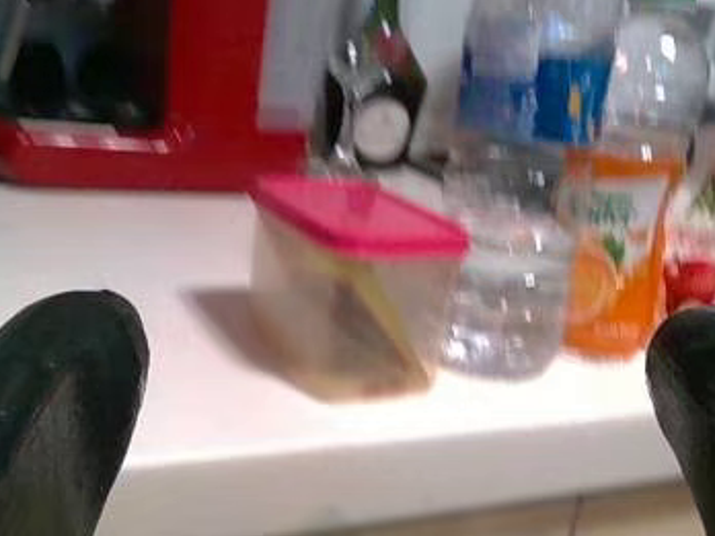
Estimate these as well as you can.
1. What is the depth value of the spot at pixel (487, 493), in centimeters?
34.5 centimeters
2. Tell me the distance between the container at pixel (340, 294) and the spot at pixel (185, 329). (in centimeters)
8.3 centimeters
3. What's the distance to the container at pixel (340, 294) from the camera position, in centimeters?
31.2 centimeters
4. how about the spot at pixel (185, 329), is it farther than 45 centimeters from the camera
No
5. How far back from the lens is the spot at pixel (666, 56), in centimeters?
37.6 centimeters
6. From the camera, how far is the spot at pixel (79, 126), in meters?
0.569 meters
